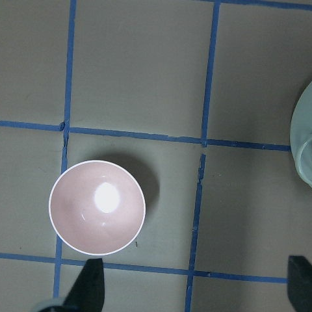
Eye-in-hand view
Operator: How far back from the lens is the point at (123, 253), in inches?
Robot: Depth: 21.4 inches.
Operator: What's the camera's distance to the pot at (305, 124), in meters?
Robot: Maybe 0.431 meters.
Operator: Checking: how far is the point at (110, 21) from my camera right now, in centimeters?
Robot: Around 51.1 centimeters.
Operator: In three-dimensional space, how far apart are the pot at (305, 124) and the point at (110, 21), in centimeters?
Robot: I get 35.4 centimeters.
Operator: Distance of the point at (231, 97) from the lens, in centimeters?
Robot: 51.0 centimeters from the camera.
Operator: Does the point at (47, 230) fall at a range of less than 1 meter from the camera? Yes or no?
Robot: Yes
